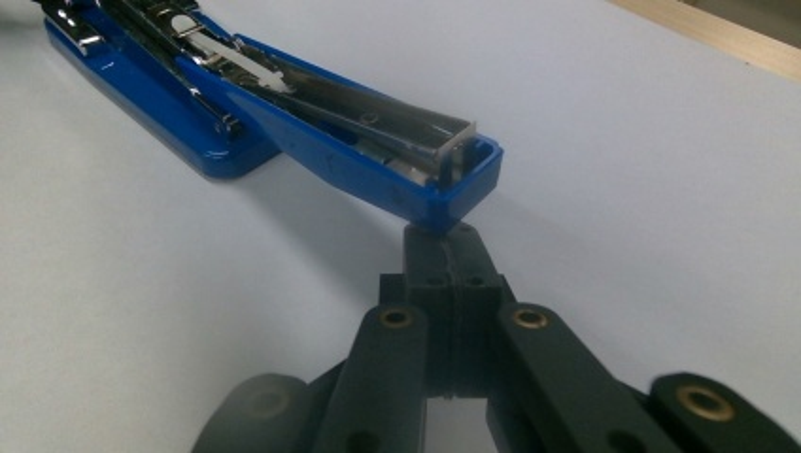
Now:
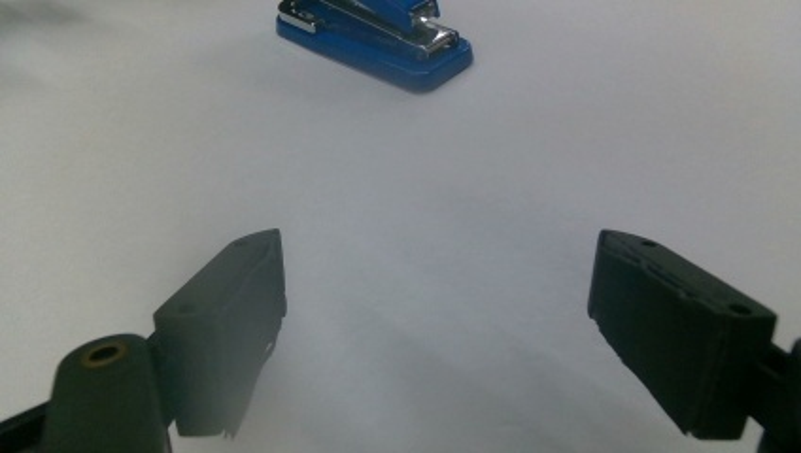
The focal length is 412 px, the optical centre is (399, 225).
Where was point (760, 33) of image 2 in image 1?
[685, 126]
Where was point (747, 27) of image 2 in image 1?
[672, 114]
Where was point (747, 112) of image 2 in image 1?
[656, 258]
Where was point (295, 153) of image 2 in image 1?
out of view
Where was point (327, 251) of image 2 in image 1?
out of view
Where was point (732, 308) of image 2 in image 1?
on the gripper
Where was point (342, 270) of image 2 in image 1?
out of view
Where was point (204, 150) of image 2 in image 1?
out of view
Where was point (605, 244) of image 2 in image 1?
on the gripper
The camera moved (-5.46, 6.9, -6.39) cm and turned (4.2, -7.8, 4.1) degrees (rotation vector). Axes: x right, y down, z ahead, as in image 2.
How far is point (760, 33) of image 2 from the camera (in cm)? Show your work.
Match in image 1: (685, 126)
Lens distortion: small
Corrected for the turn = (685, 126) rotated by (-4.2, 7.8, -4.1) degrees = (763, 124)
Parallax in y = 124 - 33 = 91 px
Pixels from centre = 124 - 225 = -101 px
Depth = (focal length * move down - pixels from centre * move ahead) / parallax = (412 * 6.9 - (-101) * (-6.39)) / 91 = (2842.8 - 645.39) / 91 = 2197.41 / 91 = 24.1 cm
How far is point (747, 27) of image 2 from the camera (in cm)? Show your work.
Match in image 1: (672, 114)
Lens distortion: small
Corrected for the turn = (672, 114) rotated by (-4.2, 7.8, -4.1) degrees = (746, 113)
Parallax in y = 113 - 27 = 86 px
Pixels from centre = 113 - 225 = -112 px
Depth = (focal length * move down - pixels from centre * move ahead) / parallax = (412 * 6.9 - (-112) * (-6.39)) / 86 = (2842.8 - 715.68) / 86 = 2127.12 / 86 = 24.7 cm
